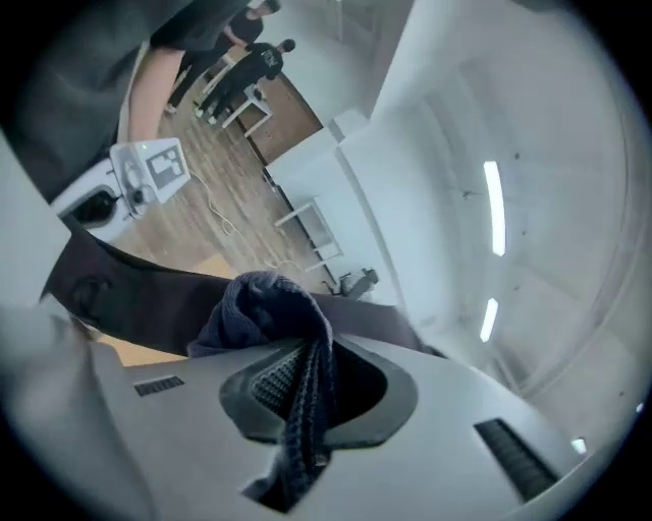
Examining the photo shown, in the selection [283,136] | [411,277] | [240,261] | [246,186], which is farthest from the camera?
[411,277]

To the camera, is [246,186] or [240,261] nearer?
[240,261]

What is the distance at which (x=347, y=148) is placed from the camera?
2.413m

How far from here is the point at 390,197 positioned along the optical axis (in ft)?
8.906

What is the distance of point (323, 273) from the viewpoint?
3389mm

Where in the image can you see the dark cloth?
(268,304)

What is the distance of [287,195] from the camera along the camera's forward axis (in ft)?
9.853

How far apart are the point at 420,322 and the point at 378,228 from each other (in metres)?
3.174

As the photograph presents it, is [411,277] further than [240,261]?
Yes

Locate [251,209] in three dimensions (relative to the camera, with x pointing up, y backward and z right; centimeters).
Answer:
(67.4, -195.2, -98.4)

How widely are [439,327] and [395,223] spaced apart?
12.394ft

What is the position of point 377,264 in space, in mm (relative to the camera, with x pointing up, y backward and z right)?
(-136, -3366, 1236)

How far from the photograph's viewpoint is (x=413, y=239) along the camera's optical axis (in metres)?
2.983

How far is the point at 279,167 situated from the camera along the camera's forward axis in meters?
2.673

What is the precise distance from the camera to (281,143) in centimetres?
257.8

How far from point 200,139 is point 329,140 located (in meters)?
2.065

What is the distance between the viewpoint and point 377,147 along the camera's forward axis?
232.2 centimetres

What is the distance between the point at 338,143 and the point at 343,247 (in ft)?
6.766
